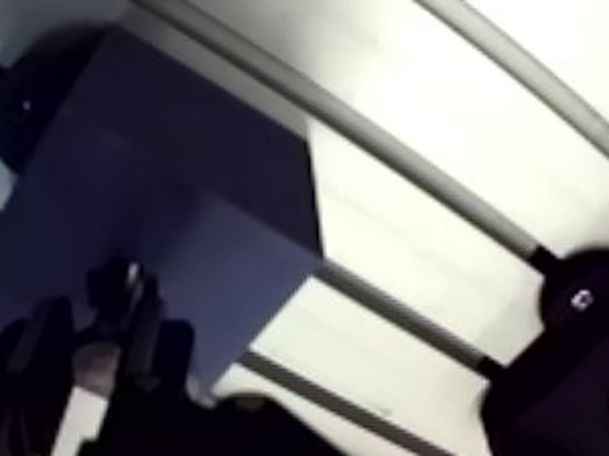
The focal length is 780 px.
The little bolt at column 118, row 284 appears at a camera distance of 18.8 cm.
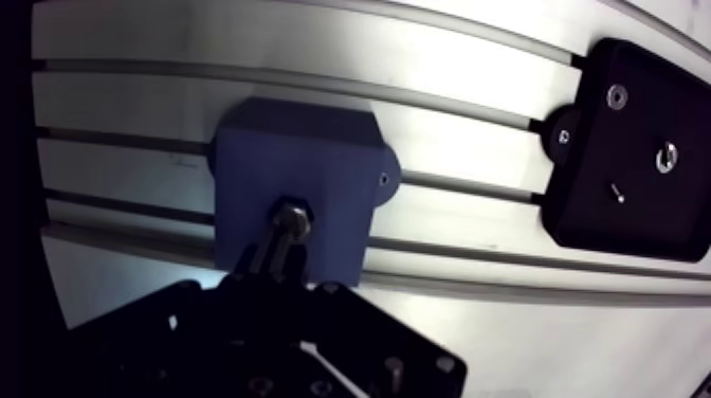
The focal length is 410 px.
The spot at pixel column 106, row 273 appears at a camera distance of 26.9 cm.
